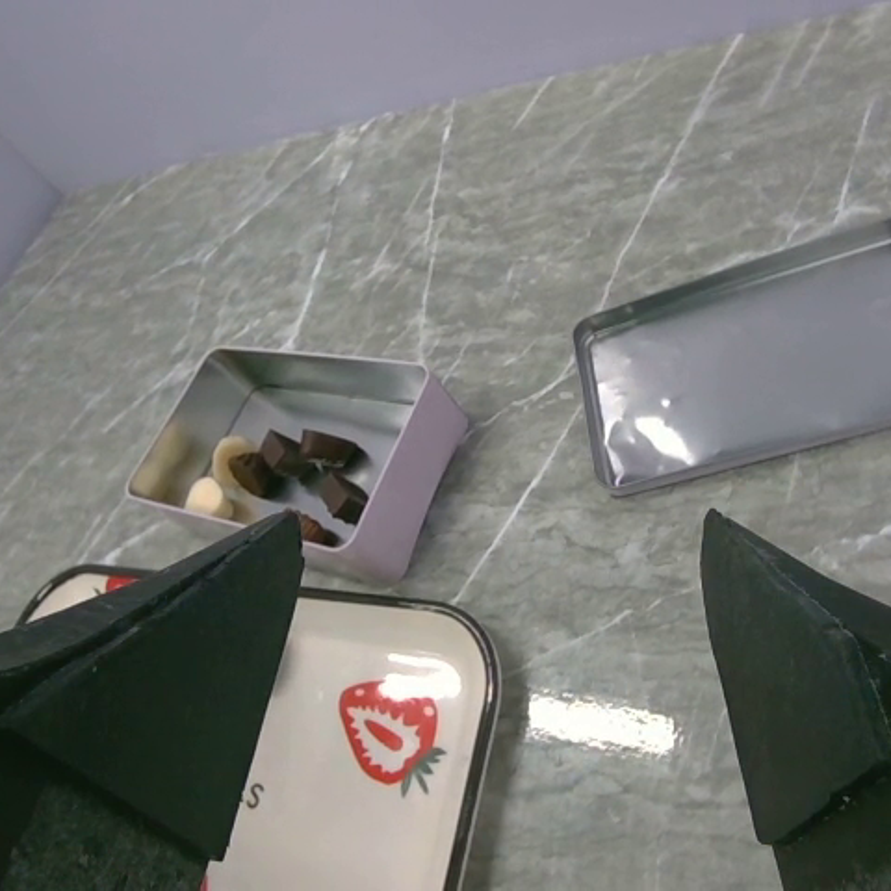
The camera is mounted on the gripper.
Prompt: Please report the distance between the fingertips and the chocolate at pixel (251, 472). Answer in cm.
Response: 34.8cm

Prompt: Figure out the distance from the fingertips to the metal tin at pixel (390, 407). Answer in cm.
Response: 32.6cm

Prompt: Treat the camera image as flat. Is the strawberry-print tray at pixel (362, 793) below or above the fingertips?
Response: Below

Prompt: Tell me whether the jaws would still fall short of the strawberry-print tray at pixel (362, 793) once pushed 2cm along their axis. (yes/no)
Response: No

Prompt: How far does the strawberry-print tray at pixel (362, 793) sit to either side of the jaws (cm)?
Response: 7.0cm to the left

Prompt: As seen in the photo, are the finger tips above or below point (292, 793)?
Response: Above

